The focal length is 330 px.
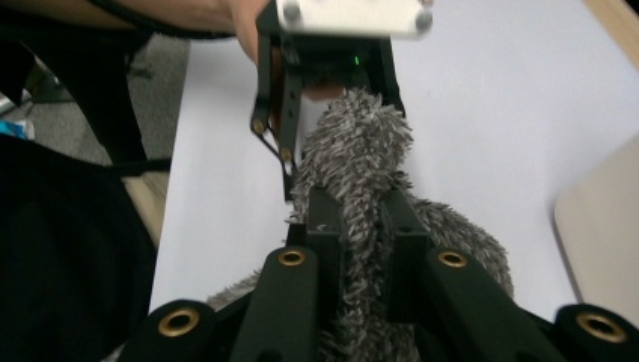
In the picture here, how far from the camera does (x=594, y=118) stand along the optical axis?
1.096 ft

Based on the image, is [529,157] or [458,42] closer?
[529,157]

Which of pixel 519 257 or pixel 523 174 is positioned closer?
pixel 519 257

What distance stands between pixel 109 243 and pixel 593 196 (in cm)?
41.9

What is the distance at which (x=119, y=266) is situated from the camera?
1.045 feet

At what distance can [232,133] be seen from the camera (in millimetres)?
313

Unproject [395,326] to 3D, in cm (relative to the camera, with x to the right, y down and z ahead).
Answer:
(1.9, 3.7, 8.2)

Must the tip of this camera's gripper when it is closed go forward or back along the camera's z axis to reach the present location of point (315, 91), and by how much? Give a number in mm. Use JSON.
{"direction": "forward", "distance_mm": 115}

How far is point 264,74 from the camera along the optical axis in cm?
18.2

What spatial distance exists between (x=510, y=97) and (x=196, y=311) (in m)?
0.382

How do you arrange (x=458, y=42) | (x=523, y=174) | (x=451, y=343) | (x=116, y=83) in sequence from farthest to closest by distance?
(x=116, y=83) → (x=458, y=42) → (x=523, y=174) → (x=451, y=343)

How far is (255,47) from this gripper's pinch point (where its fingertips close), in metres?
0.140

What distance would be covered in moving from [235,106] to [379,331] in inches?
11.44

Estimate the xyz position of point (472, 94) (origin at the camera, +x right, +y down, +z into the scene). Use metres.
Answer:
(0.163, -0.092, 0.347)

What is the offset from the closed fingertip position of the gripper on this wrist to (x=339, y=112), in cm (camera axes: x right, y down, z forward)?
(-0.2, -3.0, 0.1)

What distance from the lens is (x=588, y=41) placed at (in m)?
0.398

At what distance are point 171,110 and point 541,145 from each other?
3.908 feet

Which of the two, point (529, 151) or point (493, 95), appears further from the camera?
point (493, 95)

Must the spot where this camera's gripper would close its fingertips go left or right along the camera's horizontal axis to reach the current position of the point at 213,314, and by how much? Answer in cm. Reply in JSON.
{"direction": "left", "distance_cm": 2.8}

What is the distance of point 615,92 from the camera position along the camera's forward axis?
35.4 cm

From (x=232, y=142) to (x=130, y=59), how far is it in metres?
1.313

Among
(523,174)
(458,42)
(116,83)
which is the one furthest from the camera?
(116,83)

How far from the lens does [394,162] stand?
0.100 metres

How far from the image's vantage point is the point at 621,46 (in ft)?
1.298

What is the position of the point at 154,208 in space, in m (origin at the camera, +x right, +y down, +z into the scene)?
(-0.190, 0.032, 0.376)

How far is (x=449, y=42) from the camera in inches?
15.31

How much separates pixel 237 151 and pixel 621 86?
41.9 cm
